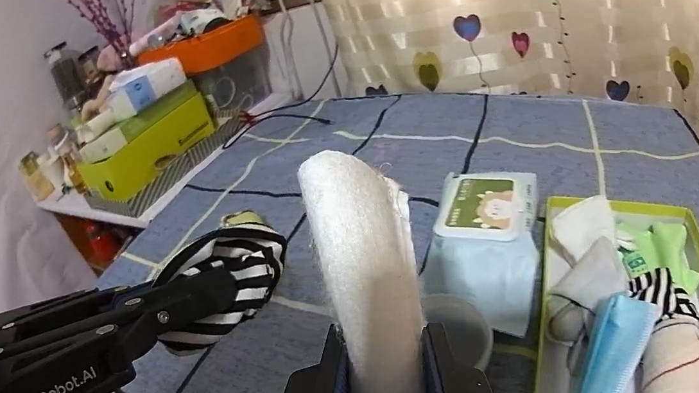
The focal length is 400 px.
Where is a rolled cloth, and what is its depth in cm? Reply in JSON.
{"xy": [676, 382], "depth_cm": 17.7}
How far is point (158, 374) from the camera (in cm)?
31.6
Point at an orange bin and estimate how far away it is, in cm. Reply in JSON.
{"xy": [210, 43], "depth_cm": 67.5}
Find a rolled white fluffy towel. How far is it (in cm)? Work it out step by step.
Location: (367, 271)
Endpoints: (340, 326), (422, 310)
Span in pixels = sqrt((422 - 340)**2 + (326 - 310)**2) = 84 px
Real span ~ 2.4 cm
Distance = focal length * real span / span in pixels = 400 * 2.4 / 84 = 11.4 cm
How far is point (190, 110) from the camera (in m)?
0.710
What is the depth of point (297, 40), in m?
0.809
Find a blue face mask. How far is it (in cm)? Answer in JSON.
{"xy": [610, 355], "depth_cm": 19.6}
